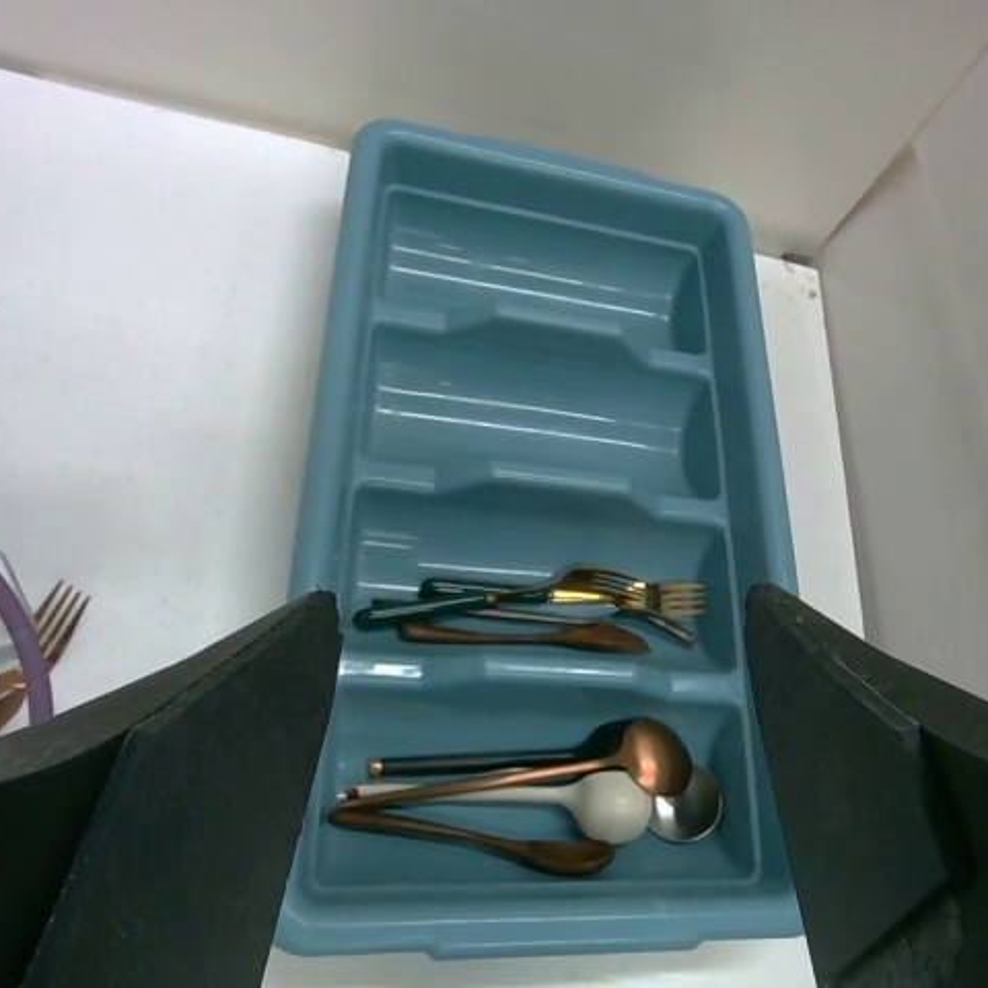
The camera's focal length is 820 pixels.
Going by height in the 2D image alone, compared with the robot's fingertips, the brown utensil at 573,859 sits lower.
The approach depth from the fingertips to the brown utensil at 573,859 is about 55 mm.
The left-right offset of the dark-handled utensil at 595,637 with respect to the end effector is 23 mm to the right.
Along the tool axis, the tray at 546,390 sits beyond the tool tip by 355 mm.
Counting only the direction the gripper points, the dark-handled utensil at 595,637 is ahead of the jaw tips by 192 mm.
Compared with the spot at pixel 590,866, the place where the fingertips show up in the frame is higher.
